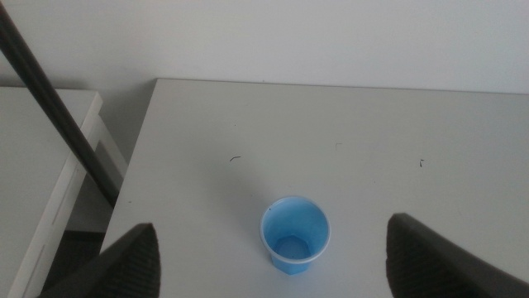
| depth to the cup at x=295, y=234 (inches) | 18 |
| left or right the cup at x=295, y=234 | right |
